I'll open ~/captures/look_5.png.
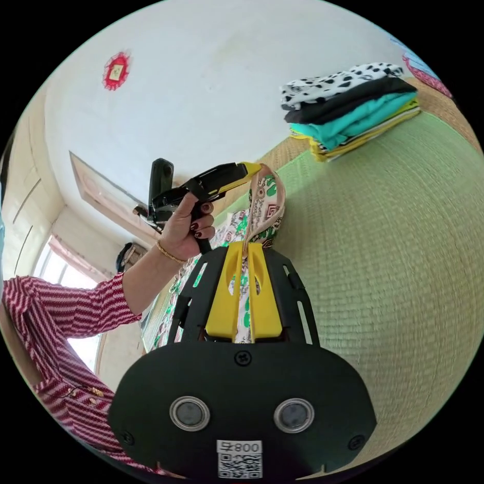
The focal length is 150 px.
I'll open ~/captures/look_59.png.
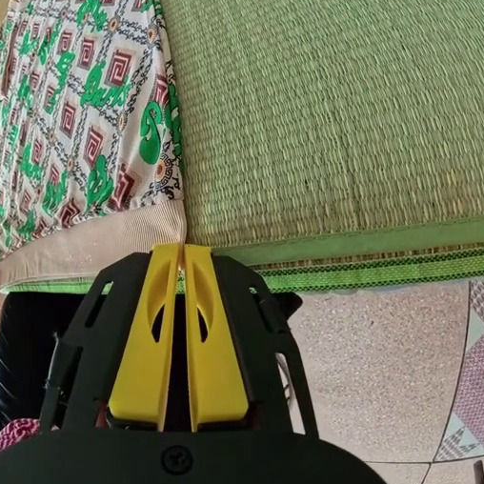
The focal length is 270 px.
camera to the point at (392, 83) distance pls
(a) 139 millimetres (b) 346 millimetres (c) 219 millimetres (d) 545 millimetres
(a) 139 millimetres
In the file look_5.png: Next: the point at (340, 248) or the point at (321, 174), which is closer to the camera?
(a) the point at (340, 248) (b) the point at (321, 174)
(a) the point at (340, 248)
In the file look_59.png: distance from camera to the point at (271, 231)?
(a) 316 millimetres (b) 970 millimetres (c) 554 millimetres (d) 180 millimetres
(d) 180 millimetres
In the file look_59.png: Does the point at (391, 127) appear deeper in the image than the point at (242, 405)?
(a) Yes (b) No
(a) Yes
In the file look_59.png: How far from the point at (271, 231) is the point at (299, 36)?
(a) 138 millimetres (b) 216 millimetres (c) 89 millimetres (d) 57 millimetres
(a) 138 millimetres
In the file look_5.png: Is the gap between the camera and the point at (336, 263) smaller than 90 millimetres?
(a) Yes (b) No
(b) No
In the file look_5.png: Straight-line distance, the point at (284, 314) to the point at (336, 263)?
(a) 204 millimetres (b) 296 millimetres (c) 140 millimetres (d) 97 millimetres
(c) 140 millimetres
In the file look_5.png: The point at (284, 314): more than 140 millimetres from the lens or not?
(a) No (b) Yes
(a) No
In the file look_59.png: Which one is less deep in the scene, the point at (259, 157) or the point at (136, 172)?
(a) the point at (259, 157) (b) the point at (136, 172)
(a) the point at (259, 157)
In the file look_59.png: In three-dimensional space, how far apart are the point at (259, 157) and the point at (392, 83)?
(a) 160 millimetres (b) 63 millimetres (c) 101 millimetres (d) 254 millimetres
(c) 101 millimetres
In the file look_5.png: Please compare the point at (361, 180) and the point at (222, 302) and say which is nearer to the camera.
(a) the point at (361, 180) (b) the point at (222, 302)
(b) the point at (222, 302)
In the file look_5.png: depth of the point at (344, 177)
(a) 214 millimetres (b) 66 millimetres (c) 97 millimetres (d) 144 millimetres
(a) 214 millimetres
